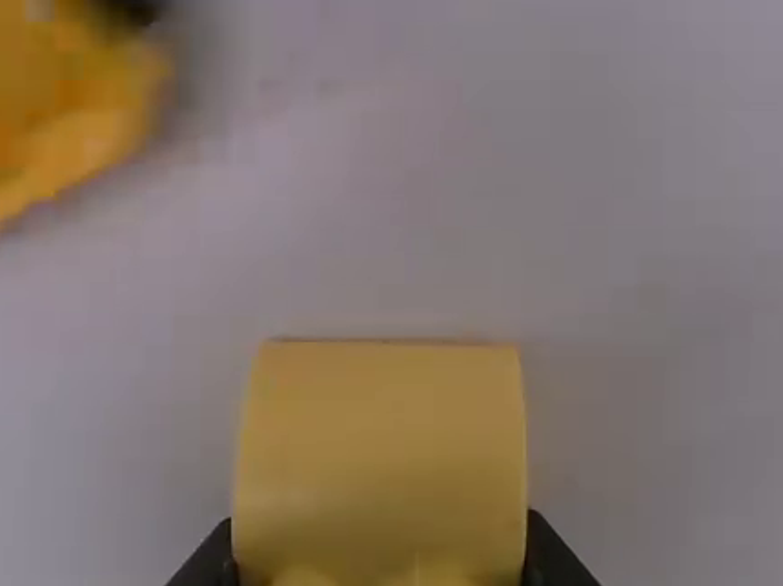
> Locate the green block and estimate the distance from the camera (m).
There isn't a green block in this view.
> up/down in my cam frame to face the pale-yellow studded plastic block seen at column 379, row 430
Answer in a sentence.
It has to go up to point at the pale-yellow studded plastic block seen at column 379, row 430.
